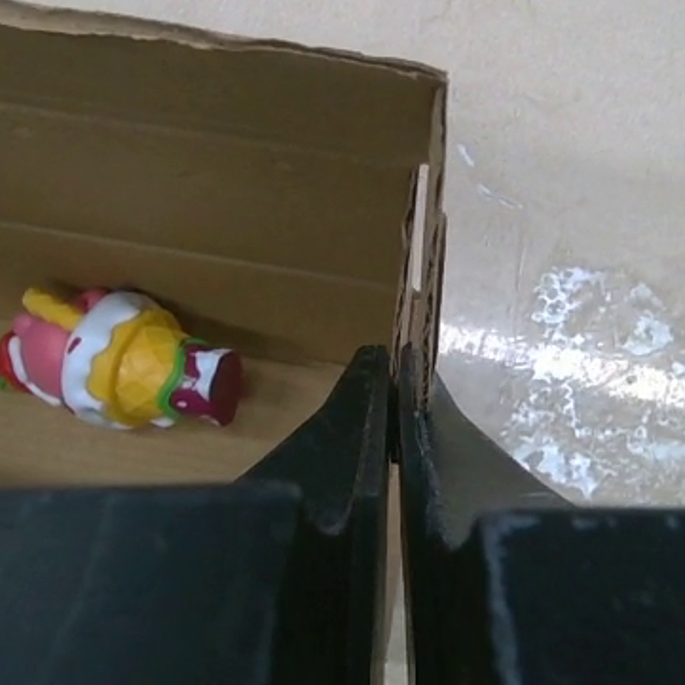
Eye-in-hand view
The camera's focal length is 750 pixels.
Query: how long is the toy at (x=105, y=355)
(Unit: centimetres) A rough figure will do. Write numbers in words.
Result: seven centimetres
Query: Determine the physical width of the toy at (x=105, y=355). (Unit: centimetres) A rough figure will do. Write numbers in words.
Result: four centimetres
